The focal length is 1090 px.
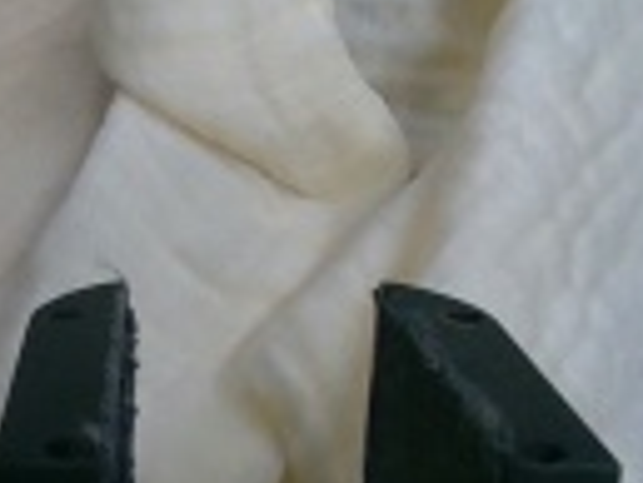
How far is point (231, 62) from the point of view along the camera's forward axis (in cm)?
16.0

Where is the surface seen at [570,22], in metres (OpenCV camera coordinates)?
(0.034, -0.030, 0.161)

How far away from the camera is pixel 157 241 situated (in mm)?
145

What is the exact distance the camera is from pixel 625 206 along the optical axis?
15.5 cm

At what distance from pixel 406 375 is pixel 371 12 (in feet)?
0.314

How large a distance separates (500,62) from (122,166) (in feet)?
0.174

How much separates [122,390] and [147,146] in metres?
0.073

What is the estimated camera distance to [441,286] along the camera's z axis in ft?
0.422

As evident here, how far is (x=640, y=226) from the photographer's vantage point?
0.155m

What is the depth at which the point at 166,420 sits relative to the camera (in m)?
0.127

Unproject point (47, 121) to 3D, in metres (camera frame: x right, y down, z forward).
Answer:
(-0.044, -0.019, 0.172)

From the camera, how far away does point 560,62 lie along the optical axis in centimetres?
15.5

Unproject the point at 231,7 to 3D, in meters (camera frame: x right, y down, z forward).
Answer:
(-0.014, -0.034, 0.162)

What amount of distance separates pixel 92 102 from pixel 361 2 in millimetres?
46

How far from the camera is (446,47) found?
17.5 centimetres

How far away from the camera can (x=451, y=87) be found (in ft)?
0.564
